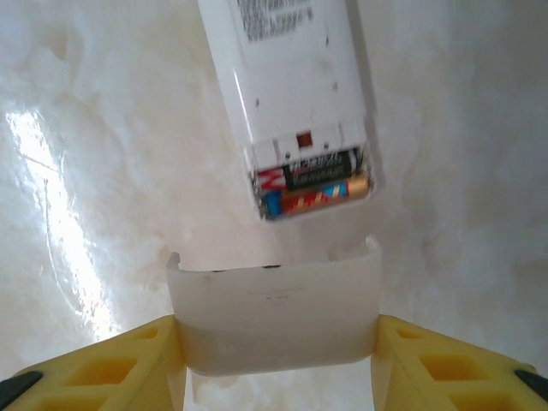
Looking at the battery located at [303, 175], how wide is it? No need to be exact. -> Approximately 11mm
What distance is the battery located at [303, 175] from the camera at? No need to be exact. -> Approximately 135mm
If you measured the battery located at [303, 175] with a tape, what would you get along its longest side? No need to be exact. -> Approximately 42mm
